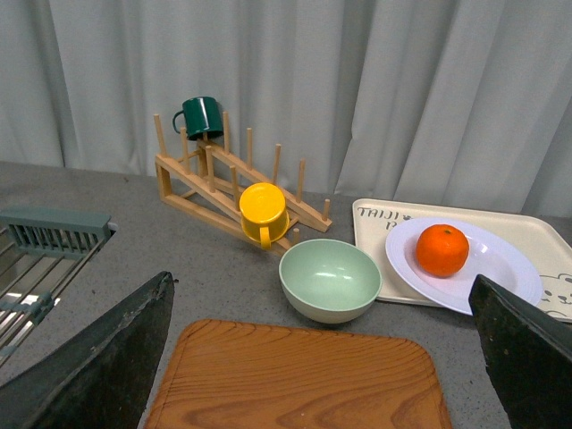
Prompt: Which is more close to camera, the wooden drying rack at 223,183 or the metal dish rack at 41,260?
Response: Looks like the metal dish rack.

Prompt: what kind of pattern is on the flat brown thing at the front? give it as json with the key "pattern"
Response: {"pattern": "wood grain"}

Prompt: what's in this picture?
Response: a grey surface with a wooden peg rack holding mugs, a pale green bowl, an orange on a white plate, a brown wooden board and a grey slatted rack, with dark gripper fingers at the sides.

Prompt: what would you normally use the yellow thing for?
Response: it's a mug, normally used for drinking things like coffee or tea.

